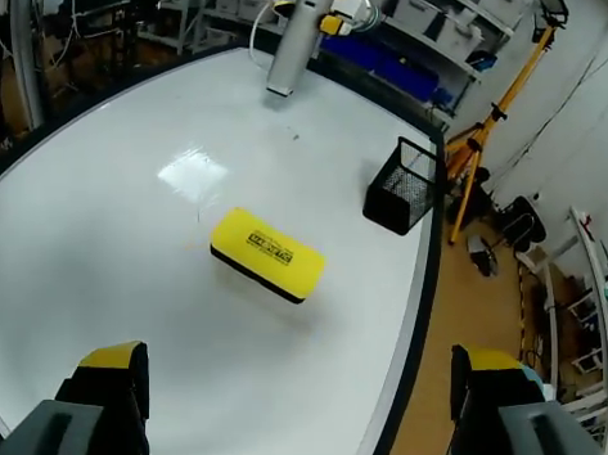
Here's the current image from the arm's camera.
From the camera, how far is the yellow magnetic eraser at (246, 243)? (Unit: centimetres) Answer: 25.3 cm.
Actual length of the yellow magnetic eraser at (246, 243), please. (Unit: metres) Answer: 0.108 m.
